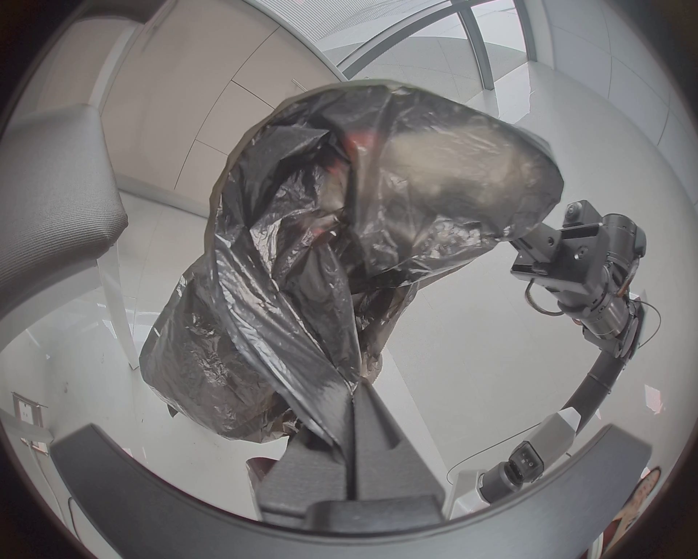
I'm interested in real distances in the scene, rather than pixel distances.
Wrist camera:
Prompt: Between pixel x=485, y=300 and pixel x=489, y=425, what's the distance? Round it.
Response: 0.71 m

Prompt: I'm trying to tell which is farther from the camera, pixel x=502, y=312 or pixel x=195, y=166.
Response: pixel x=502, y=312

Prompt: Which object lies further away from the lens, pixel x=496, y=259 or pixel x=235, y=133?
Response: pixel x=496, y=259

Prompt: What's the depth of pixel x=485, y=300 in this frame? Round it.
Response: 0.90 m

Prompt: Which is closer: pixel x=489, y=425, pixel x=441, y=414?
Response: pixel x=489, y=425

